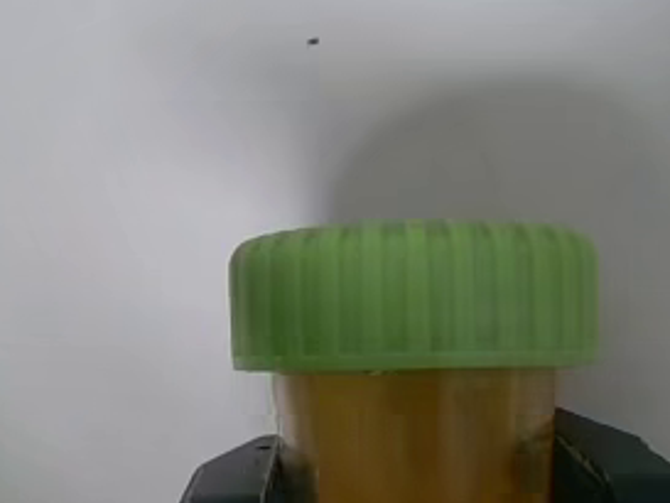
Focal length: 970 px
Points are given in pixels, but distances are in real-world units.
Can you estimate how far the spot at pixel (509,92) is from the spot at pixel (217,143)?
My estimate is 3.4cm.
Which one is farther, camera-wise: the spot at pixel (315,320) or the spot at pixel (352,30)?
Farther: the spot at pixel (352,30)
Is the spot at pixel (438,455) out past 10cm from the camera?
Nope
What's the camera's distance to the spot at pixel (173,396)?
I'd estimate 11.6cm.
